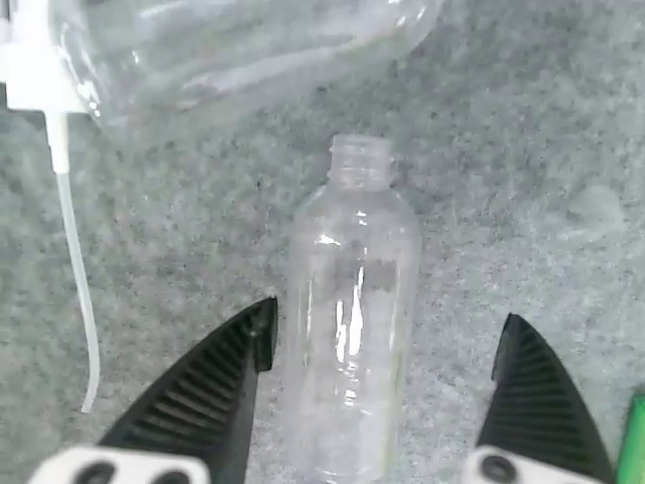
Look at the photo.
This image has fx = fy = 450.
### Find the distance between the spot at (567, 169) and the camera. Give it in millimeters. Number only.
170

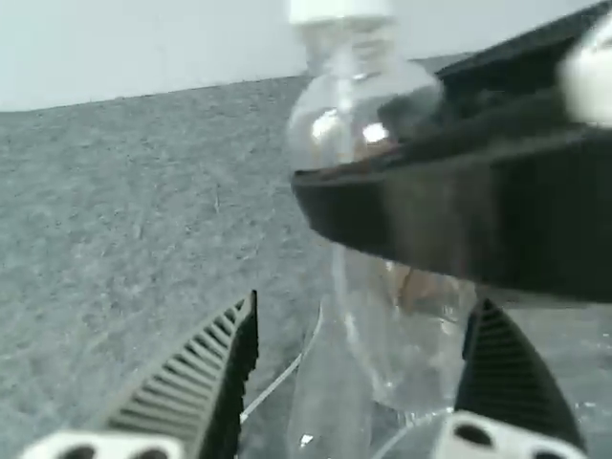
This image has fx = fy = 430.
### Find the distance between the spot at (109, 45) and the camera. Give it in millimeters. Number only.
461

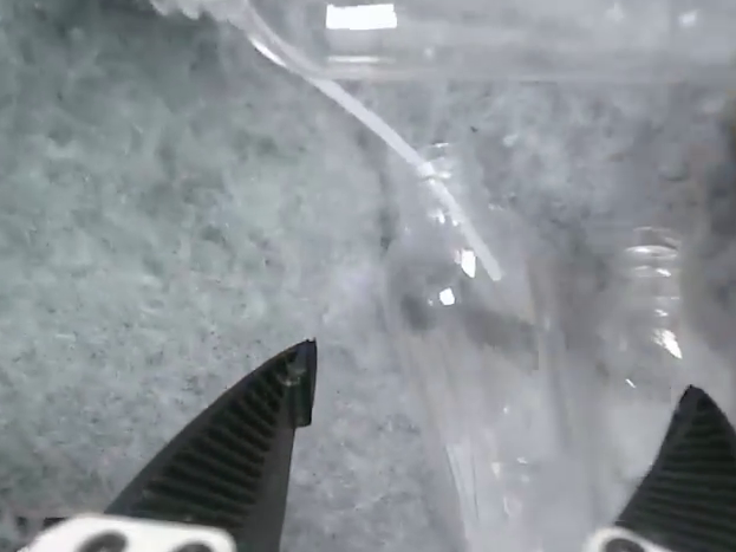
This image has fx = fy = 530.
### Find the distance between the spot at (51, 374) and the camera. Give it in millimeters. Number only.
168

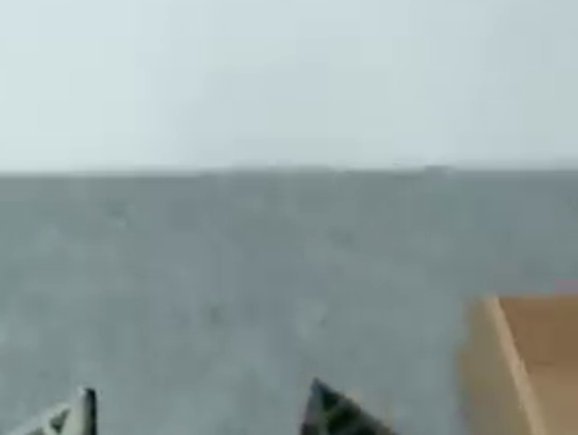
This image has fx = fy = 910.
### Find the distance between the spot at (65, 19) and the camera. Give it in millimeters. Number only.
499

